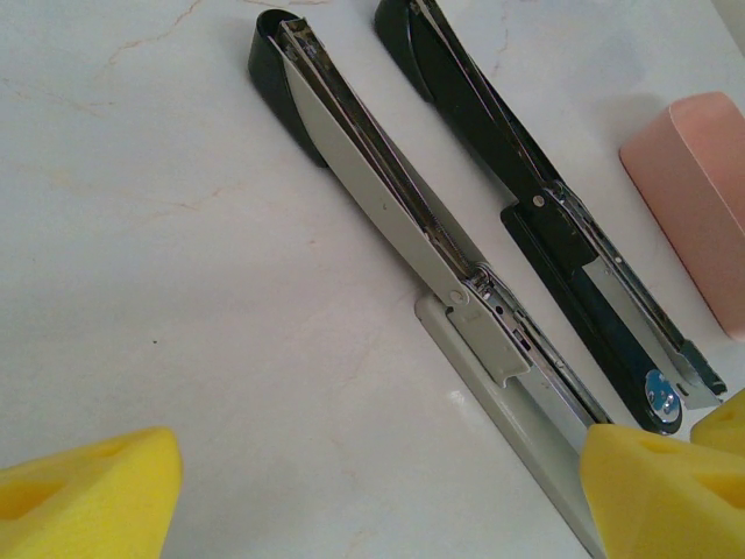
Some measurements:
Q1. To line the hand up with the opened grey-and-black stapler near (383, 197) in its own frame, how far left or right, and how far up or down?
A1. It's 0.2 cm right and 2.1 cm up.

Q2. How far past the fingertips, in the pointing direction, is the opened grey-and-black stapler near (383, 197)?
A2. It's 11.4 cm.

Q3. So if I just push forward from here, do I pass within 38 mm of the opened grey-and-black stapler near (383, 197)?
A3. Yep.

